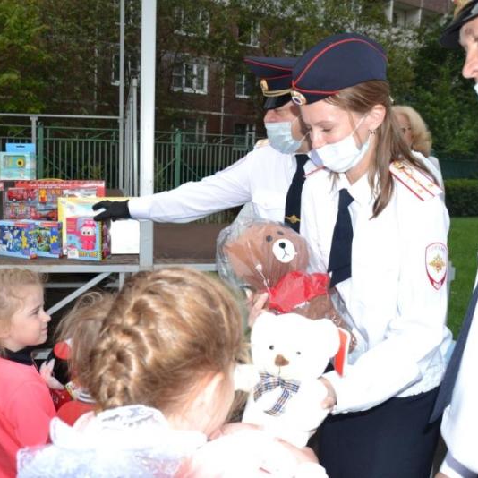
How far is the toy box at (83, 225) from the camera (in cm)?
350.4
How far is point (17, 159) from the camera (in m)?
3.885
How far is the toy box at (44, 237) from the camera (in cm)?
355.7
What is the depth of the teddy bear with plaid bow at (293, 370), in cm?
159.9
